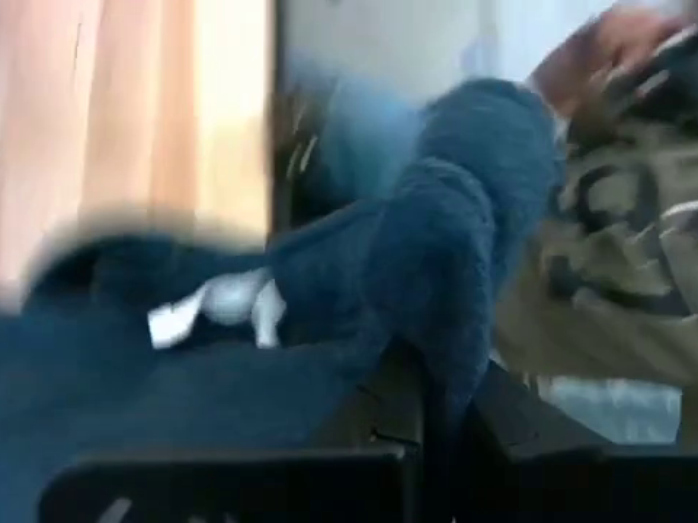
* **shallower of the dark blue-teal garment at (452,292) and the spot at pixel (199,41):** The dark blue-teal garment at (452,292)
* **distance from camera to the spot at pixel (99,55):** 14.1 inches
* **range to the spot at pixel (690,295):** 22.9 inches
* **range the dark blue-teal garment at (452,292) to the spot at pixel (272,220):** 13.5 inches
